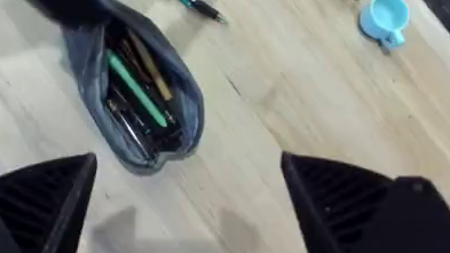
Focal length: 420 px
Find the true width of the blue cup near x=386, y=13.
5.6 centimeters.

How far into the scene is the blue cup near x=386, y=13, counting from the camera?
57.1 centimeters.

